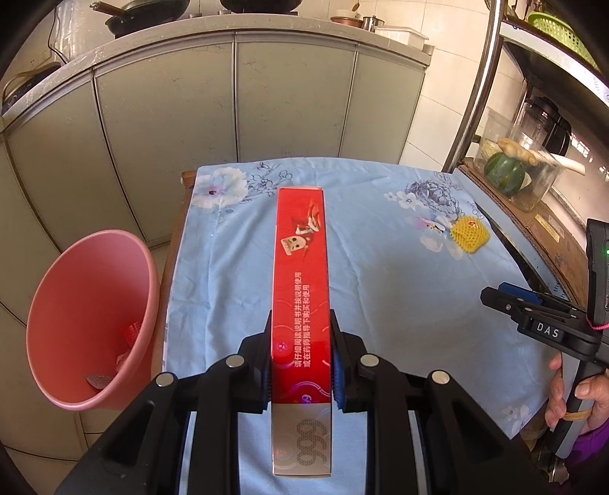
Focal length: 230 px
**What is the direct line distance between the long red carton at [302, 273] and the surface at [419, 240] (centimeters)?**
Best guess: 24.4 cm.

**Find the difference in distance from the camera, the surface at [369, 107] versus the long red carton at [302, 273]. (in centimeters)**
Roughly 62.9 cm farther from the camera.

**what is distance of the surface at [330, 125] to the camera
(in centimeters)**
Estimated at 73.9 cm.

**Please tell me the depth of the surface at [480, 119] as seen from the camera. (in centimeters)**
Estimated at 32.2 cm.

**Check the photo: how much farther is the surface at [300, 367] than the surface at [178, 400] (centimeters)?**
Roughly 2.5 cm.

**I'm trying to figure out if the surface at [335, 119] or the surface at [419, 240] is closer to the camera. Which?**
The surface at [419, 240] is in front.

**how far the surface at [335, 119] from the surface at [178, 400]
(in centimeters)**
Roughly 87.5 cm.

